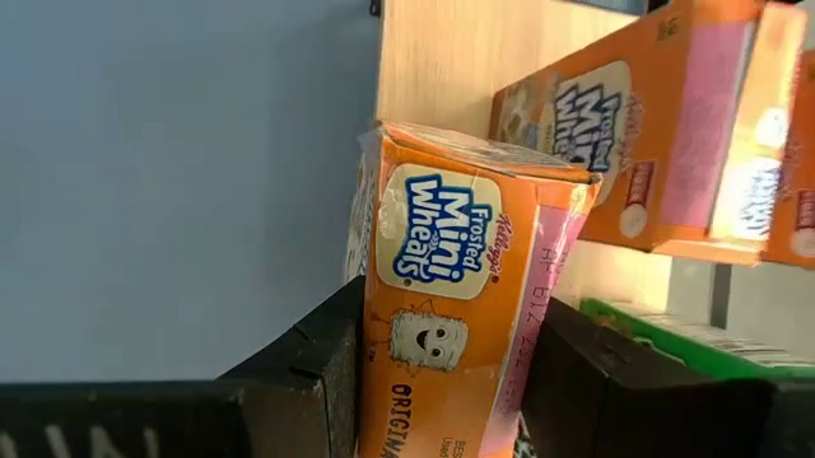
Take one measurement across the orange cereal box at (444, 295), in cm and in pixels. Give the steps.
True size ≈ 3.4 cm
Edge pixels: (365, 289), (546, 303)
Size in the image = √((546 - 365)² + (303 - 289)²) = 182 px
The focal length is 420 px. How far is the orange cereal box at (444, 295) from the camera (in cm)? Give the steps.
Depth = focal length · true size / size in the image = 420 · 3.4 / 182 = 7.8 cm
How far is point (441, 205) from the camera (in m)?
0.073
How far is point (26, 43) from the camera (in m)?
0.215
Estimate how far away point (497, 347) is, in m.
0.078
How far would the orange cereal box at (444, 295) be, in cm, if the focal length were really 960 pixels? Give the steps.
Depth = focal length · true size / size in the image = 960 · 3.4 / 182 = 17.9 cm
